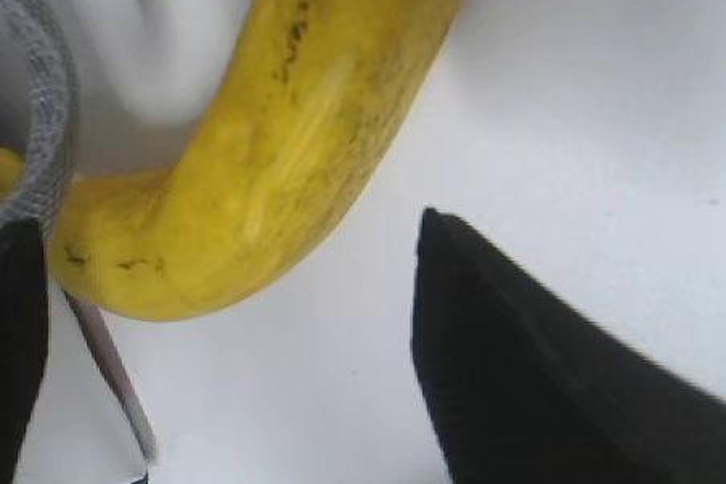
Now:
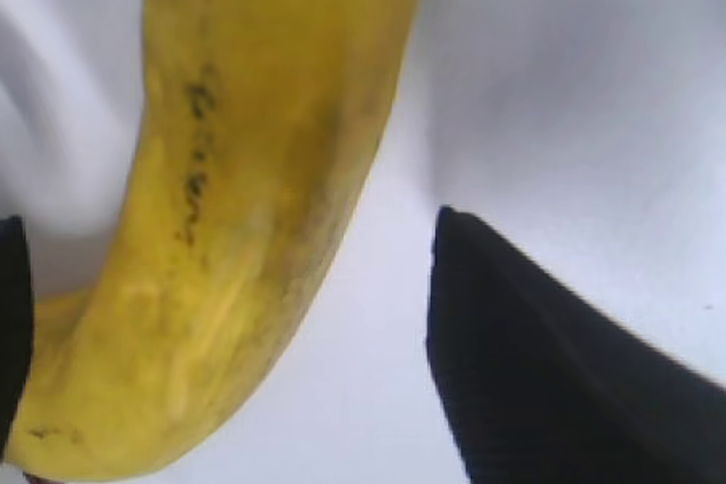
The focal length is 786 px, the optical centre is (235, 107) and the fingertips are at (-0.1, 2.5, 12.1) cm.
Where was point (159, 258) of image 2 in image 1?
[256, 96]
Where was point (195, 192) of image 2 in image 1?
[295, 37]
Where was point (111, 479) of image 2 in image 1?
[177, 317]
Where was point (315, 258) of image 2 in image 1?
[382, 115]
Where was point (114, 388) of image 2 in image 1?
[200, 216]
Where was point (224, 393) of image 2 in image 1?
[291, 225]
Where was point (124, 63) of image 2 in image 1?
out of view
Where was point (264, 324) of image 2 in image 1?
[334, 162]
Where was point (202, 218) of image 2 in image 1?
[298, 58]
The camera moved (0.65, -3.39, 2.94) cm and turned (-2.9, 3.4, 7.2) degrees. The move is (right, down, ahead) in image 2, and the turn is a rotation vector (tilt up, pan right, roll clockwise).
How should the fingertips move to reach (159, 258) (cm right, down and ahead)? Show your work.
Same point in image 1: (256, 96)
Lens distortion: small
With the camera's turn undone = (256, 96) rotated by (2.9, -3.4, -7.2) degrees = (205, 57)
Shift in y = 57 − 258 = -201 px
Pixels from centre = 57 − 107 = -50 px
Depth = (focal length × move down − pixels from centre × move ahead) ÷ shift = (786 × (-3.39) − (-50) × 2.94) ÷ (-201) = (-2664.54 − (-147)) ÷ (-201) = -2517.54 ÷ (-201) = 12.5 cm
Right of the camera = (x − centre x) × depth ÷ focal length = (159 − 235) × 12.5 ÷ 786 = -1.2 cm
Down from the camera = (y − centre y) × depth ÷ focal length = (258 − 107) × 12.5 ÷ 786 = 2.4 cm
From the fingertips = (right, down, depth) − fingertips = (-1.2, 2.4, 12.5) − (-0.1, 2.5, 12.1) = (-1.1, -0.1, 0.4) cm
Between the fingers? yes
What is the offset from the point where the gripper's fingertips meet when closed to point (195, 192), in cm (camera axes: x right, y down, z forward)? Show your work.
Same point in image 1: (295, 37)
Lens distortion: small
With the camera's turn undone = (295, 37) rotated by (2.9, -3.4, -7.2) degrees = (237, -7)
Shift in y = -7 − 192 = -199 px
Pixels from centre = -7 − 107 = -114 px
Depth = (focal length × move down − pixels from centre × move ahead) ÷ shift = (786 × (-3.39) − (-114) × 2.94) ÷ (-199) = (-2664.54 − (-335.16)) ÷ (-199) = -2329.38 ÷ (-199) = 11.7 cm
Right of the camera = (x − centre x) × depth ÷ focal length = (195 − 235) × 11.7 ÷ 786 = -0.6 cm
Down from the camera = (y − centre y) × depth ÷ focal length = (192 − 107) × 11.7 ÷ 786 = 1.3 cm
From the fingertips = (right, down, depth) − fingertips = (-0.6, 1.3, 11.7) − (-0.1, 2.5, 12.1) = (-0.5, -1.2, -0.4) cm
Between the fingers? maybe
